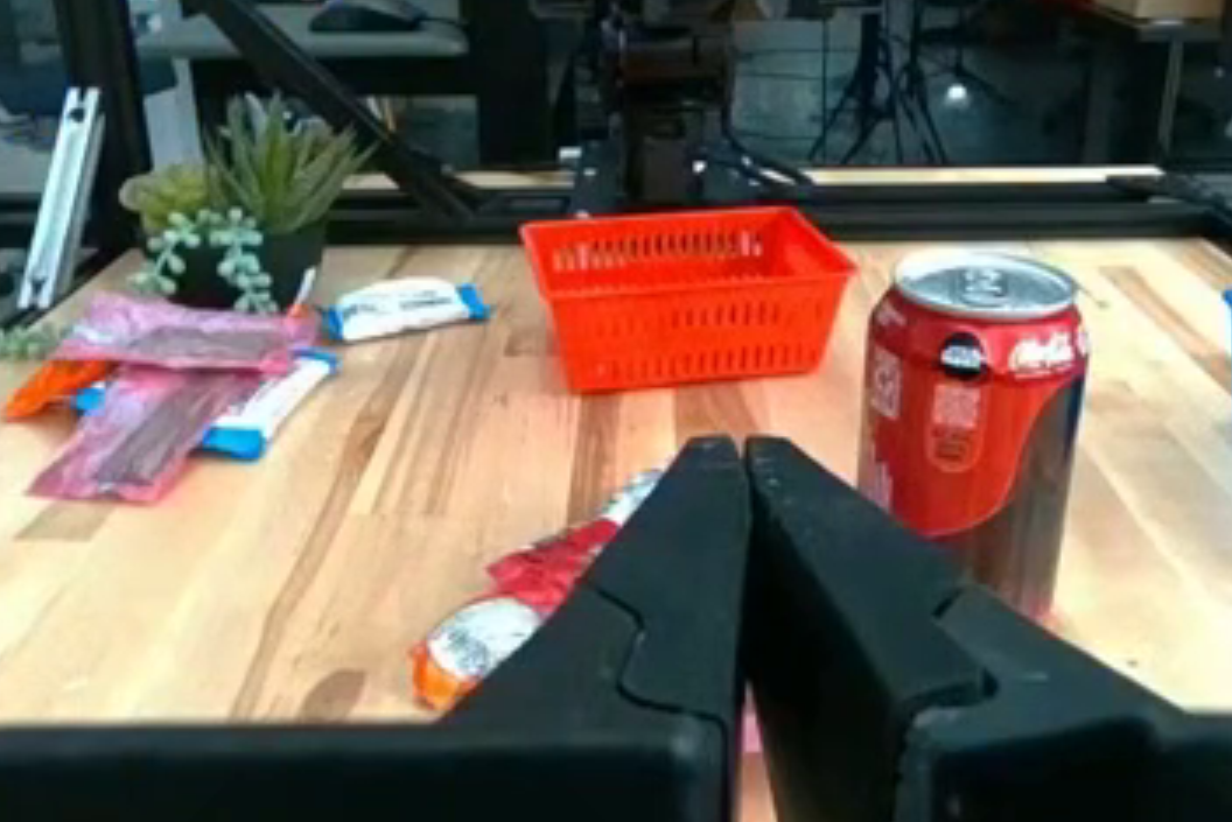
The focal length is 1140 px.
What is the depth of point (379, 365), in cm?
58.2
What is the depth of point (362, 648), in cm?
37.4
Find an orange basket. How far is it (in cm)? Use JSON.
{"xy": [687, 295], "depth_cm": 53.2}
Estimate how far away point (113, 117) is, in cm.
73.0
